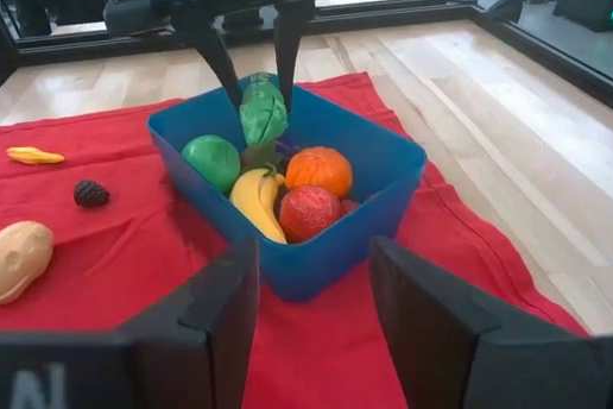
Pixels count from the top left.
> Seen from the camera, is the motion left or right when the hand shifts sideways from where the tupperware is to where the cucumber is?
left
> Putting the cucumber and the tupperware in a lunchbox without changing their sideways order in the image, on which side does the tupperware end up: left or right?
right
